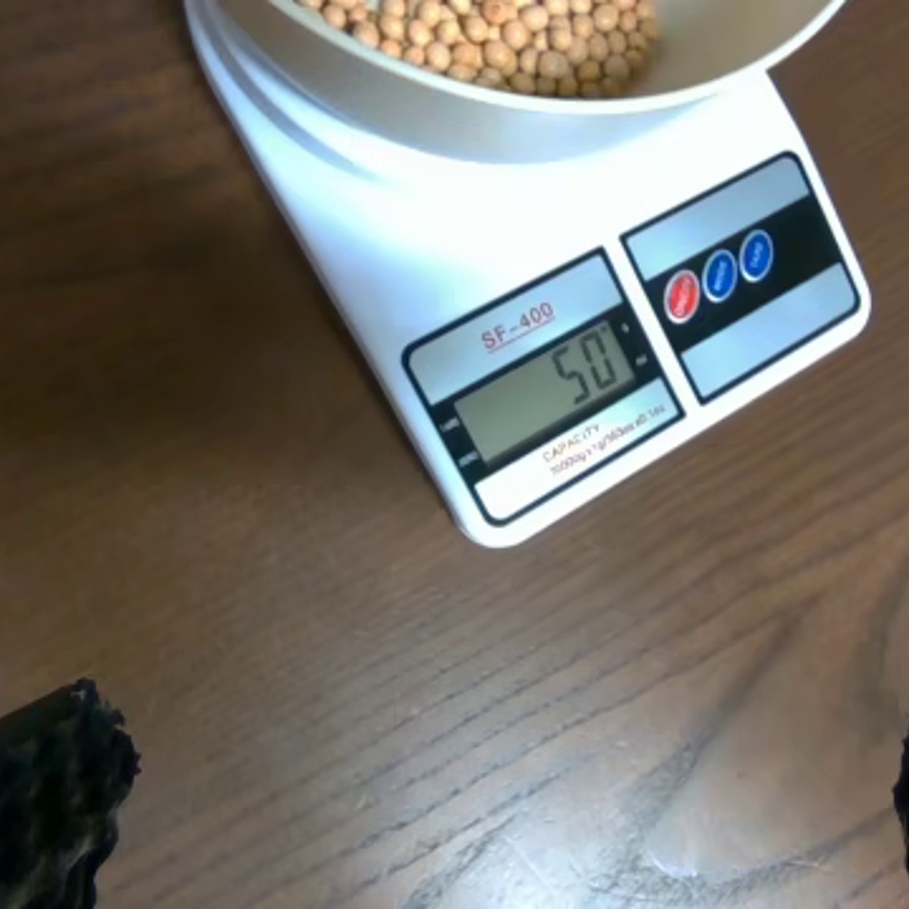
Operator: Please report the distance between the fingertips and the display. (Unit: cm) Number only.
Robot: 15
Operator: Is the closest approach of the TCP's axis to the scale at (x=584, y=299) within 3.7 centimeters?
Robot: yes
